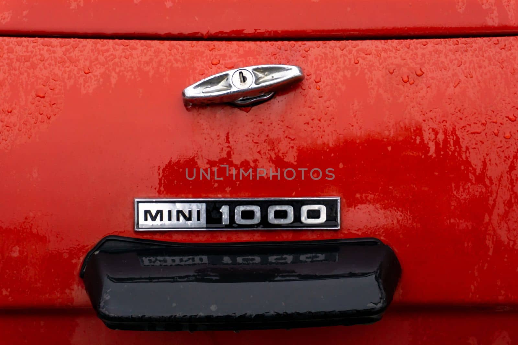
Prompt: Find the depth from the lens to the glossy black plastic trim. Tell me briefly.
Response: Looks like 53 centimetres.

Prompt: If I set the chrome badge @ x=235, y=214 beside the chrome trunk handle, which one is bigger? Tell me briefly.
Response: Looks like the chrome badge.

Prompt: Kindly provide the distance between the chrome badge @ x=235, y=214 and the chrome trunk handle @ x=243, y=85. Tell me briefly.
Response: ~11 centimetres

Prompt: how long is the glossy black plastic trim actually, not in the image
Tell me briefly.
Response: 25 centimetres or so.

